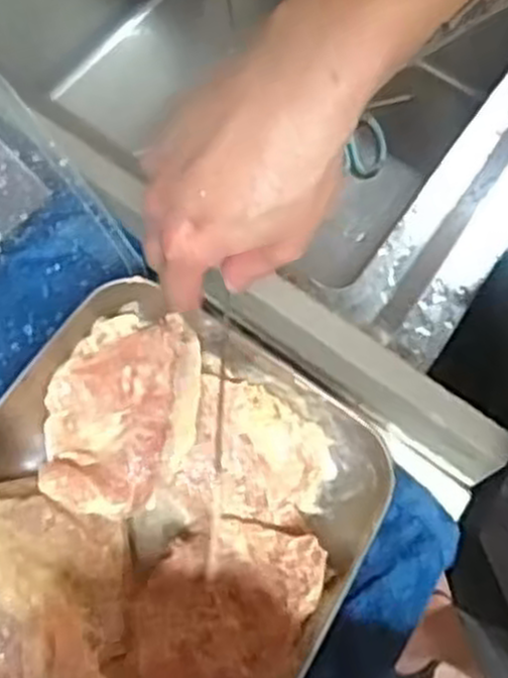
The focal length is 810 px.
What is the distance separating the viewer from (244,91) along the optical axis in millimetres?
321

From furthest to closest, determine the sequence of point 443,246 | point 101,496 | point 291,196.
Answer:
point 443,246
point 101,496
point 291,196

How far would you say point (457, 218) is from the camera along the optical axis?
602 mm

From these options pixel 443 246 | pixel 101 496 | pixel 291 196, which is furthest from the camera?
pixel 443 246

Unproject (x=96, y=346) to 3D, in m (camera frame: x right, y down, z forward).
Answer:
(-0.093, 0.003, 0.478)

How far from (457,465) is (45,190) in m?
0.282

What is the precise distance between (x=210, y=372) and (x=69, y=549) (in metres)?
0.122

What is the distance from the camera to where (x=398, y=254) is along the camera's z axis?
0.585 metres

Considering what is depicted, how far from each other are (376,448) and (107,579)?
15.3 centimetres

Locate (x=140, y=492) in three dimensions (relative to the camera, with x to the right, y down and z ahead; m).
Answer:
(-0.062, 0.080, 0.456)

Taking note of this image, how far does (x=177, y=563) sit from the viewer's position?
0.448 meters

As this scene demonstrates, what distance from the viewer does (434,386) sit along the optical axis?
0.465 m

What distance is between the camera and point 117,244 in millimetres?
485

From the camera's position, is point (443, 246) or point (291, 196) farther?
point (443, 246)

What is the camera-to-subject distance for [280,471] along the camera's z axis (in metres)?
0.474

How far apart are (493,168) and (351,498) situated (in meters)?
0.280

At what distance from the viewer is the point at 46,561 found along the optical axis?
1.394 feet

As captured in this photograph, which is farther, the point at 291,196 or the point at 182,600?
the point at 182,600

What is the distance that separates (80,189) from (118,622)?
22.9 centimetres

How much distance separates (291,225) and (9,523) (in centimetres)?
21.8

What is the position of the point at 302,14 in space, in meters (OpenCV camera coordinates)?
(0.021, -0.131, 0.311)

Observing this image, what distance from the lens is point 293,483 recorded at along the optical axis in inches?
18.61

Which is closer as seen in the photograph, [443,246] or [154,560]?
[154,560]
